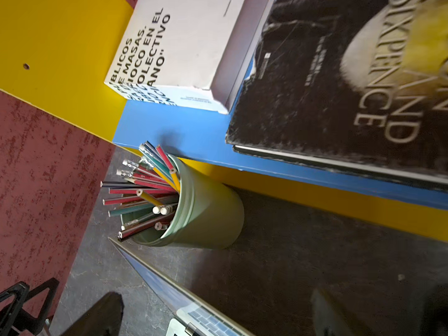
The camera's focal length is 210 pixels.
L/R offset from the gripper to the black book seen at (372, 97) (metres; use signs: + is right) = +0.10
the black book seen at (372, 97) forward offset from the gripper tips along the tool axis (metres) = 0.09
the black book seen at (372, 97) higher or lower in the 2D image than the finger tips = higher
